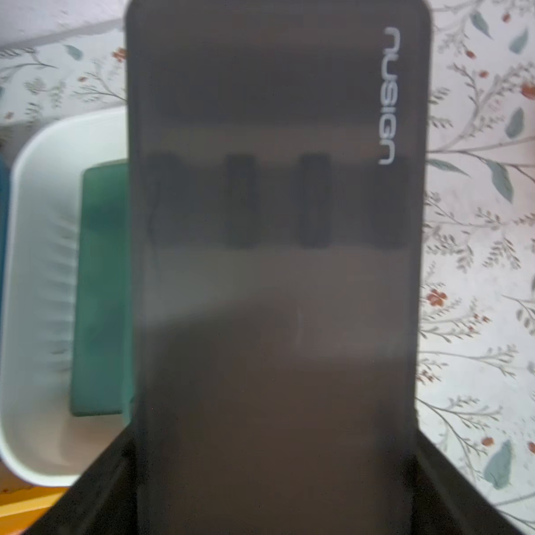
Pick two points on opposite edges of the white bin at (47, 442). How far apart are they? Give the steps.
True size ~ 24.5 cm
Edges: (57, 486), (62, 120)
Size in the image = sqrt((62 - 57)**2 + (486 - 120)**2) = 366 px
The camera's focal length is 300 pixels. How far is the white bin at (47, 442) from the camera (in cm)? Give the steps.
Depth = focal length * true size / size in the image = 300 * 24.5 / 366 = 20.1 cm
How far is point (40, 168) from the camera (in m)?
0.25
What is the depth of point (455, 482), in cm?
6.8
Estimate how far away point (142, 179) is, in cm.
7.1
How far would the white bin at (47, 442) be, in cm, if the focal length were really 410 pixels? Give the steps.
Depth = focal length * true size / size in the image = 410 * 24.5 / 366 = 27.4 cm
